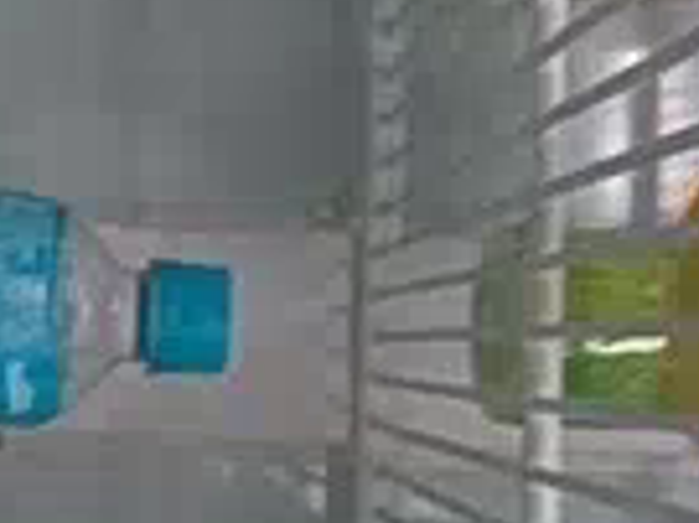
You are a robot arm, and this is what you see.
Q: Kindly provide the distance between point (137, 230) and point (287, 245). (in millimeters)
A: 61 mm
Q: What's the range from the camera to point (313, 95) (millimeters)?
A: 476 mm
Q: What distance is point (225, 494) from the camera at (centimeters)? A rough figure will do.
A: 46 cm
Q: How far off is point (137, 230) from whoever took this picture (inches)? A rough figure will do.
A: 18 in
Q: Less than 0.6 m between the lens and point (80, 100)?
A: Yes
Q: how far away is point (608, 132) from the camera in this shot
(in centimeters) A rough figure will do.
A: 51 cm
